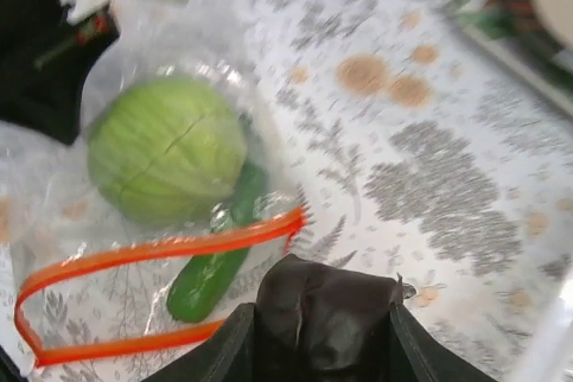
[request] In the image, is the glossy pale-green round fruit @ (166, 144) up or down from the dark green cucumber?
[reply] Up.
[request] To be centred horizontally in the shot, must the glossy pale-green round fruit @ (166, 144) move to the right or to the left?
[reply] Right.
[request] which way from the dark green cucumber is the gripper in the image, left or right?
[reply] Right.
